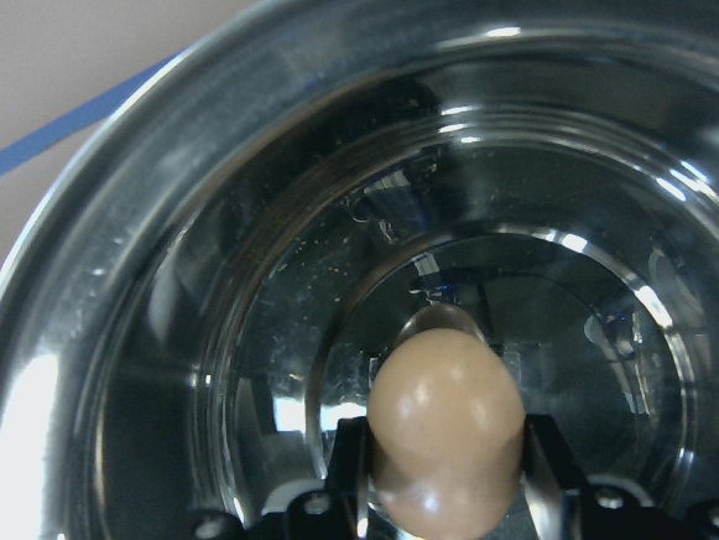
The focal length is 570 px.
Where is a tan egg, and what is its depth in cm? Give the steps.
Position in the image: (444, 430)
Edges: (368, 421), (524, 421)
Size in the image = 524 - 368 = 156 px
True size ≈ 3.8 cm
Depth = focal length * true size / size in the image = 570 * 3.8 / 156 = 13.9 cm
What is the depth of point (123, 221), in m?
0.12
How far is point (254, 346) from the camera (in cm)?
18.4
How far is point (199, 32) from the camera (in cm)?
24.3
